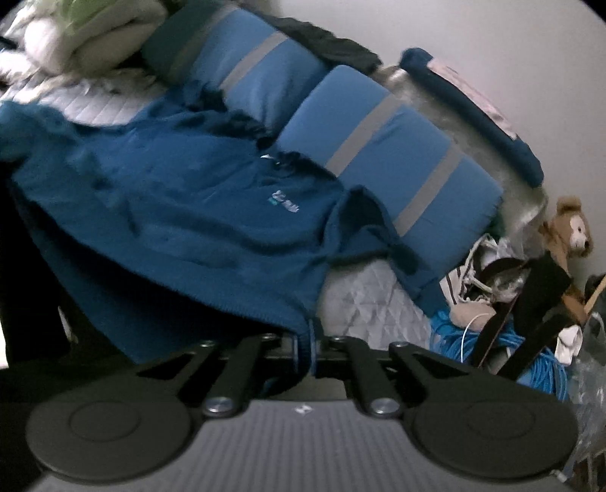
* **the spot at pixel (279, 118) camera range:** 68.1 centimeters
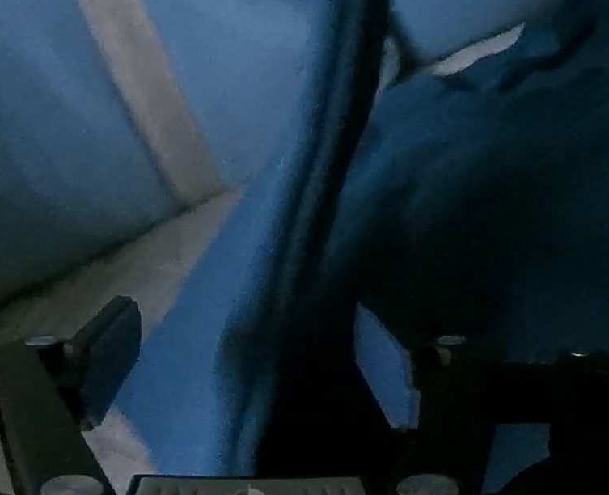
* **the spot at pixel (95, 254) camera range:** 48.2 centimeters
